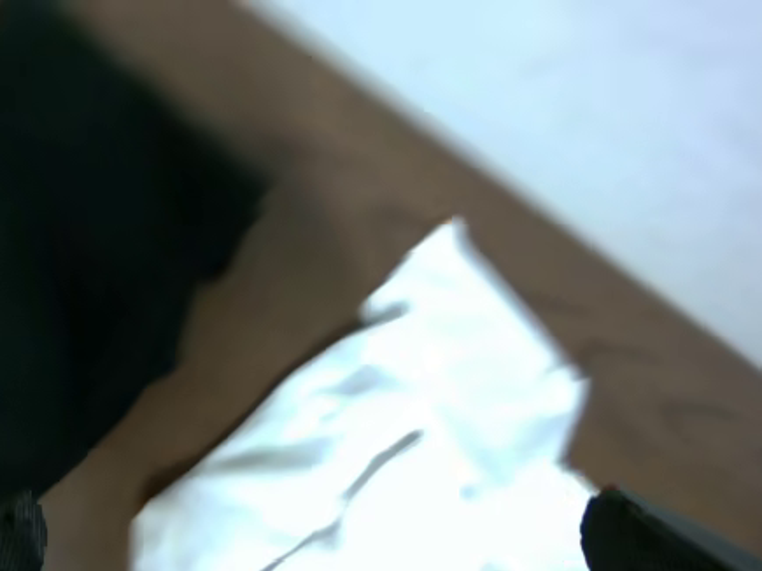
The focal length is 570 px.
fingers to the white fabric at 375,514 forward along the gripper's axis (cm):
18
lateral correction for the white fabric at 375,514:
right
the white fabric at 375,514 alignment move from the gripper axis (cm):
right 4, then down 18
